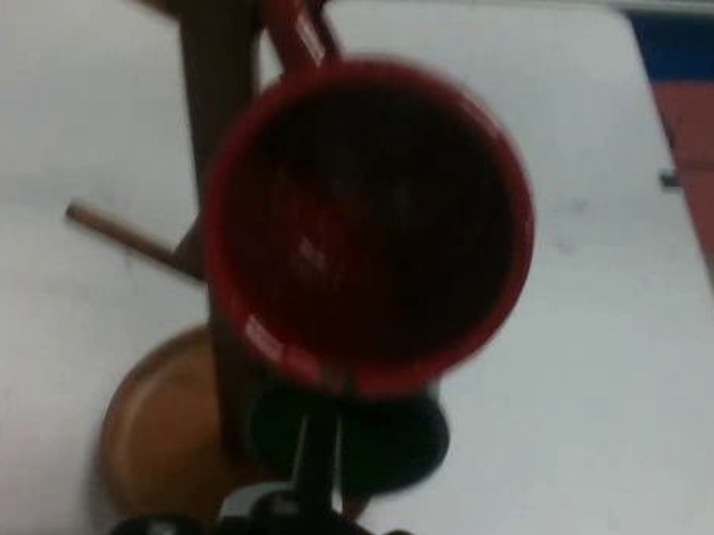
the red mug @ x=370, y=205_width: 10 centimetres.
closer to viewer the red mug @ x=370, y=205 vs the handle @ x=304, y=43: The handle.
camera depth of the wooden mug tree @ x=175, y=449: 48 centimetres.
